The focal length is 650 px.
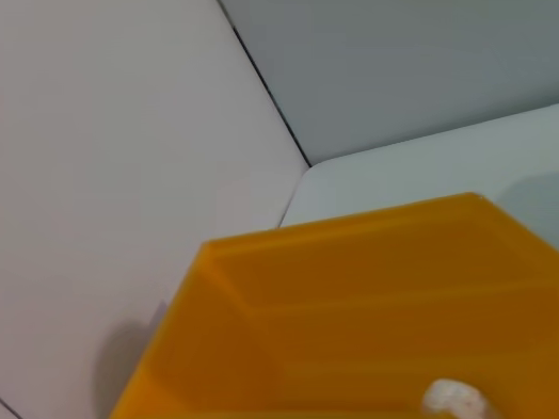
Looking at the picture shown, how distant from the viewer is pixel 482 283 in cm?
37.1

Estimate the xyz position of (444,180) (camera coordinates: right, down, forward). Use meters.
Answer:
(0.145, -0.025, 0.574)

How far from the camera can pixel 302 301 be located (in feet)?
1.392

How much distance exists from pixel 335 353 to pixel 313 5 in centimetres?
32.4

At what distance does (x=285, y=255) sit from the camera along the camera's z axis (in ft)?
1.321

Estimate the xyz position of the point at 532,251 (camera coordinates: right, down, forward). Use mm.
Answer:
(135, 22, 350)

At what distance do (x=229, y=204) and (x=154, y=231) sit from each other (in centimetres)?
10.2

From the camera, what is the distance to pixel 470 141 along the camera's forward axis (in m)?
0.601

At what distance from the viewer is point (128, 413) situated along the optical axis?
0.341 meters

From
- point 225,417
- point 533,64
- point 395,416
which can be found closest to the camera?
point 395,416

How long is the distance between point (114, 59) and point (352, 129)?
0.901 feet

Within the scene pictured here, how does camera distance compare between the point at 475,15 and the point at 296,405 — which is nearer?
the point at 296,405

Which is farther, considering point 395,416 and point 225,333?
point 225,333

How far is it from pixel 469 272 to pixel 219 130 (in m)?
0.289

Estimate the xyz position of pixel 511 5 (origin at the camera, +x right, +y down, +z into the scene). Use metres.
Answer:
(0.194, -0.171, 0.554)

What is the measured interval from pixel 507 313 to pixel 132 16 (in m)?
0.351

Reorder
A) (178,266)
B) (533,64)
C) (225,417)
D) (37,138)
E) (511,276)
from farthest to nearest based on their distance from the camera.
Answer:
(533,64) > (178,266) > (37,138) > (511,276) > (225,417)

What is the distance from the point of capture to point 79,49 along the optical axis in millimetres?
460

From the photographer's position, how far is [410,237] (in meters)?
0.365

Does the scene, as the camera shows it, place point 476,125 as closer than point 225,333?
No

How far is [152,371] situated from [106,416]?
0.312 ft

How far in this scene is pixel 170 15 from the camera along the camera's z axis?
0.551m

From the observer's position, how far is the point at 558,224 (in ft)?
1.542
